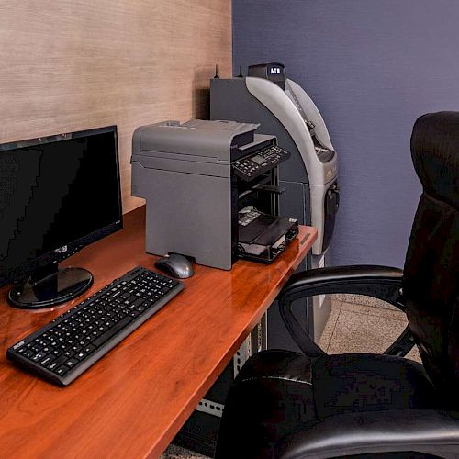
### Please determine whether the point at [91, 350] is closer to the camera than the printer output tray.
Yes

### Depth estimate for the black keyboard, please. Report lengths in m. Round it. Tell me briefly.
Maybe 1.6 m.

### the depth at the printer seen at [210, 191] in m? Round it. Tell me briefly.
1.9 m from the camera.

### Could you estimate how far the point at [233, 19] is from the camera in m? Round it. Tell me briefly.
Roughly 3.0 m.

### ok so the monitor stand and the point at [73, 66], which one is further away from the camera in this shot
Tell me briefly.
I think the point at [73, 66].

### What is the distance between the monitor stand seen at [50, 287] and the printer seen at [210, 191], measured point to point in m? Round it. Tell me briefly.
The distance is about 0.5 m.

